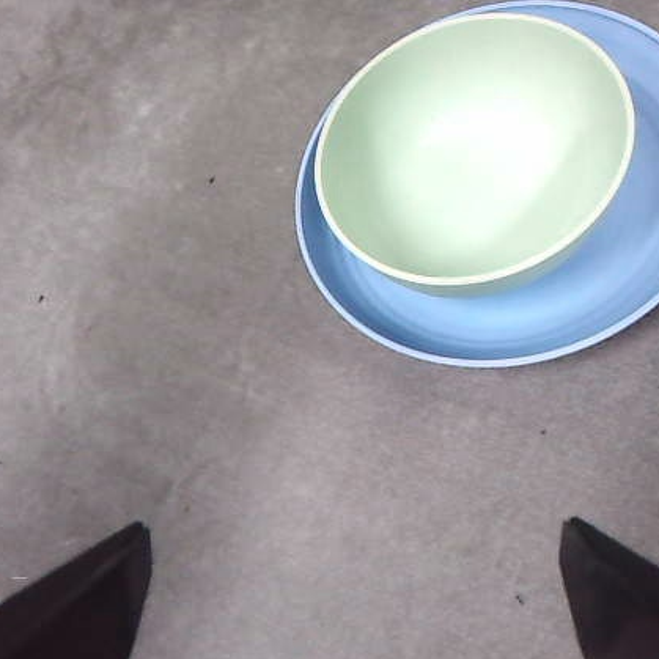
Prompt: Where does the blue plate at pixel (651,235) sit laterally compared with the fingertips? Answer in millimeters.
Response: 135mm right.

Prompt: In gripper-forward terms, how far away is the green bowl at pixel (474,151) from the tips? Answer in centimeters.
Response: 28.1cm.

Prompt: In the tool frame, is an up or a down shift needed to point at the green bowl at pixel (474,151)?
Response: Up.

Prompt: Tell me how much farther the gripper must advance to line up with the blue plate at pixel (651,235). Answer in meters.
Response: 0.222m.

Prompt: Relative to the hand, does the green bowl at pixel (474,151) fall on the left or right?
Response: Right.

